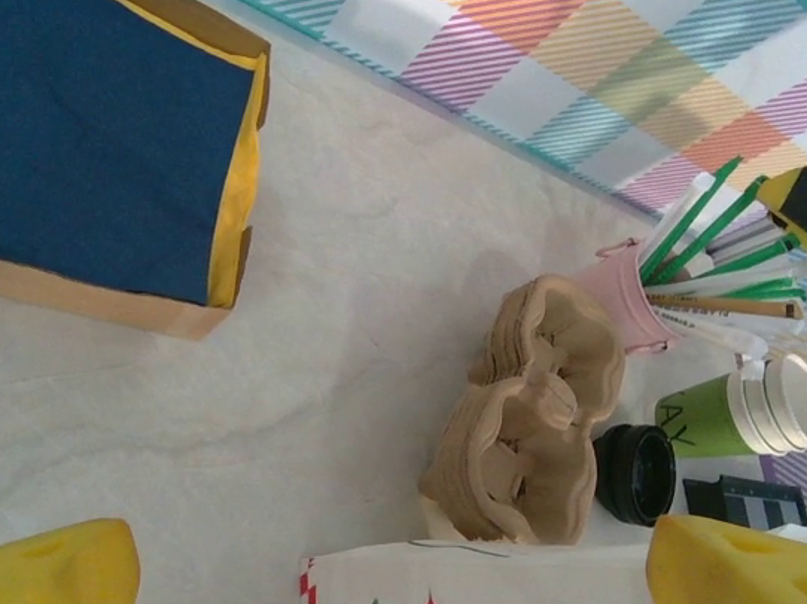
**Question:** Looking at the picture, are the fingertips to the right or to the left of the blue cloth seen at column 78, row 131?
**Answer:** right

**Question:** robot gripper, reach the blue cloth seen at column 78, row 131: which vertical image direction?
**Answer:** up

